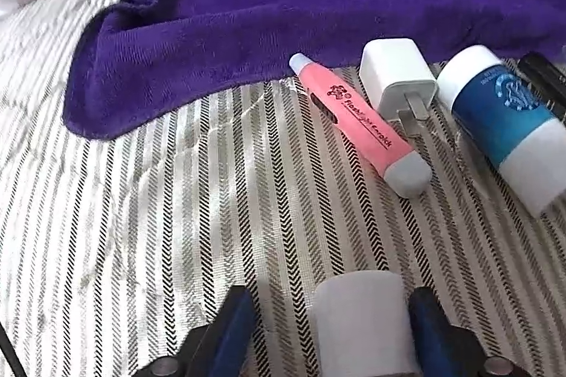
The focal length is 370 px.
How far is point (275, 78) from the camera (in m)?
0.176
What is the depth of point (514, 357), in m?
0.114
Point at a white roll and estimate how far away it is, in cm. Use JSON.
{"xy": [358, 310], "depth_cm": 9.9}
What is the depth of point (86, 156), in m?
0.151
